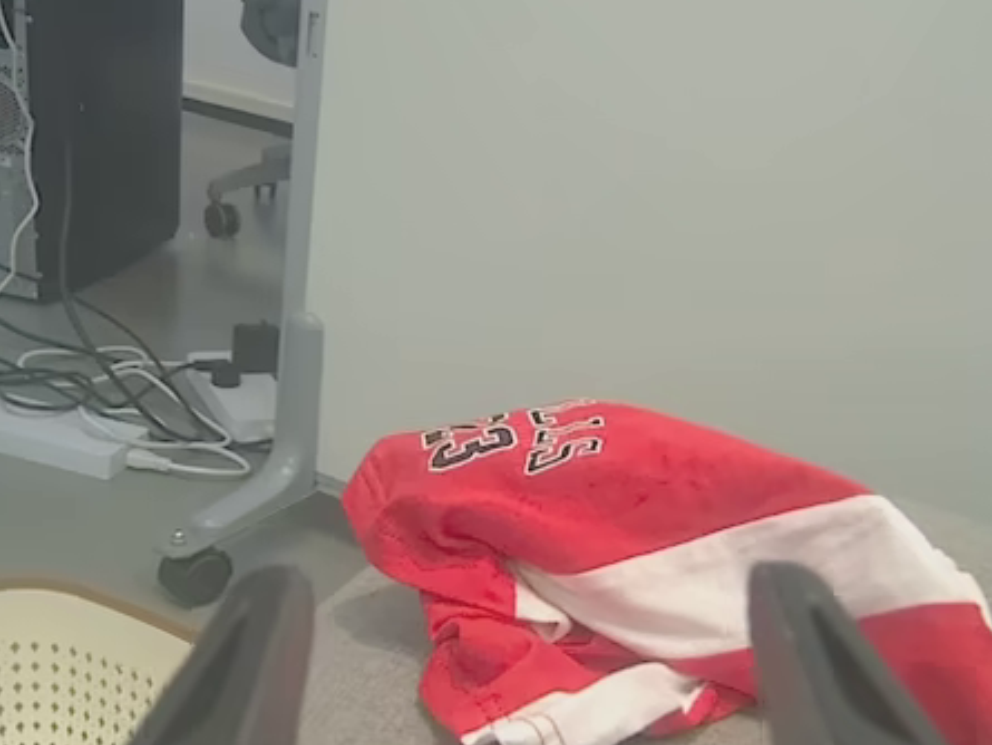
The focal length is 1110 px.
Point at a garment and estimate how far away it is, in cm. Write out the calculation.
Location: (582, 518)
Endpoints: (687, 424), (689, 725)
Apparent span = √((689 − 687)² + (725 − 424)²) = 301 px
Actual span ≈ 9.3 cm
Depth = focal length × actual span ÷ apparent span = 1110 × 9.3 ÷ 301 = 34.3 cm
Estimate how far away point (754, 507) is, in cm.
34.1
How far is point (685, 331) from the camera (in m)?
0.895
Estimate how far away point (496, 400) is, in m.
0.987
